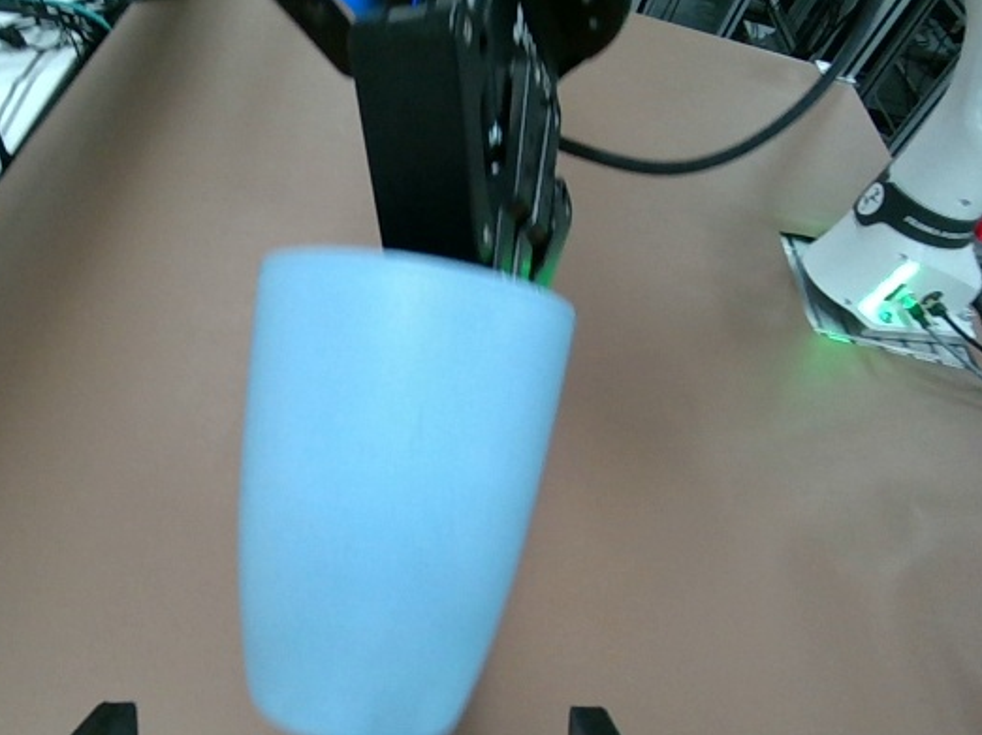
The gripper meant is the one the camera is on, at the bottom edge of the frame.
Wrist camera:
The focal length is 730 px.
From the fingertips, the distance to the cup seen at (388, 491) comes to 2.1in.
